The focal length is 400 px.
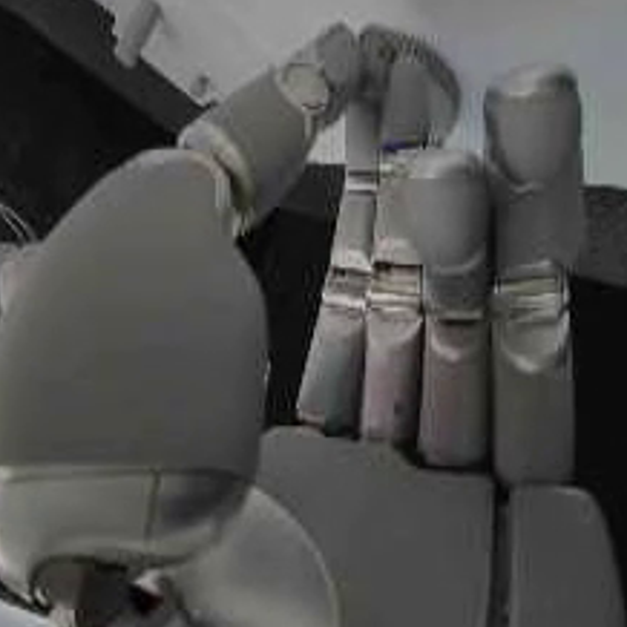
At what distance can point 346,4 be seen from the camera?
14.1 centimetres

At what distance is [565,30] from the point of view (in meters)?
0.099

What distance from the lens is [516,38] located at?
11.4cm

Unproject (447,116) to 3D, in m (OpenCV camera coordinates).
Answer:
(0.063, -0.070, 0.164)

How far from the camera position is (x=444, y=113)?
0.526 feet

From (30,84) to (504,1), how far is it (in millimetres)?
1605

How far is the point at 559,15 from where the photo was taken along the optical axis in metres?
0.096

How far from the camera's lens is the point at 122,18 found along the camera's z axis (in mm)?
246

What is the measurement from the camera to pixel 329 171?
35.3 centimetres

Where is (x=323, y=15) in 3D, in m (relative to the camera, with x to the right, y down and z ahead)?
(0.006, -0.106, 0.154)

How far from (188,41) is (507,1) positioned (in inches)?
7.84

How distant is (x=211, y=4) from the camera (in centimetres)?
17.6

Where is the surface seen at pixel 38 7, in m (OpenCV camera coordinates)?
(-0.350, -0.295, 0.349)

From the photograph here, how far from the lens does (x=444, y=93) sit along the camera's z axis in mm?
151
